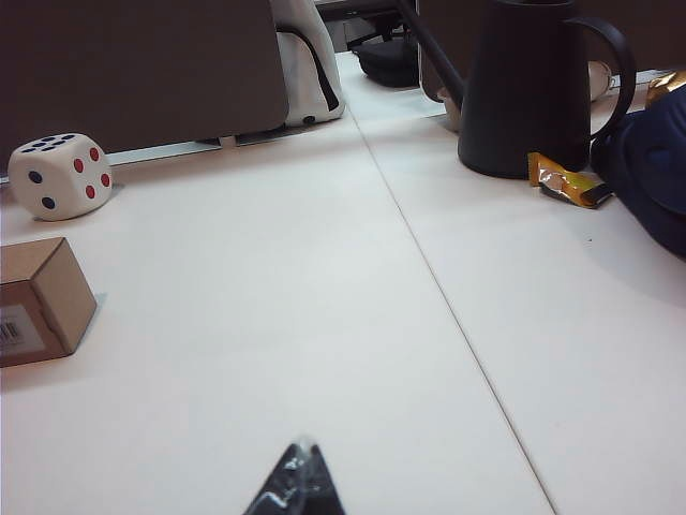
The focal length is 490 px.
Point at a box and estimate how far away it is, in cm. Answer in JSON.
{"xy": [46, 297], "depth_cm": 33.6}
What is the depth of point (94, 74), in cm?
66.9
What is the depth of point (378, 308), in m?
0.363
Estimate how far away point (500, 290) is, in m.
0.366
